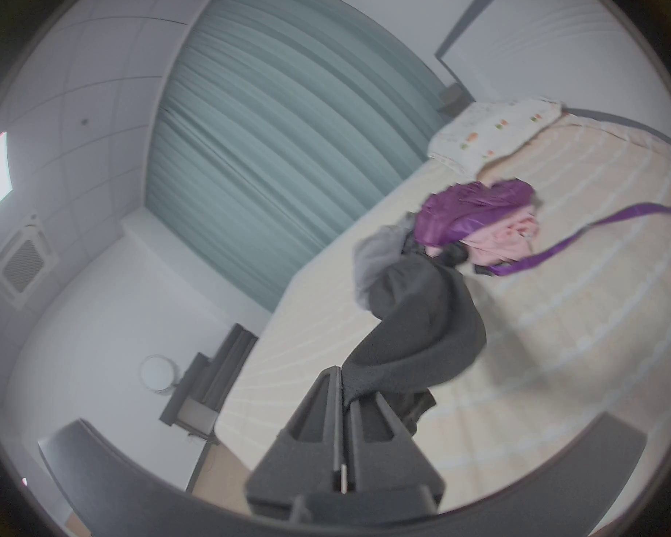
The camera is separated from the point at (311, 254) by 6.6 ft.
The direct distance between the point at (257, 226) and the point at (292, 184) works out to 2.1 ft.
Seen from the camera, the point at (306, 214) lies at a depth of 5.7 ft.
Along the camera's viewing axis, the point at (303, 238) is 6.3 ft out.
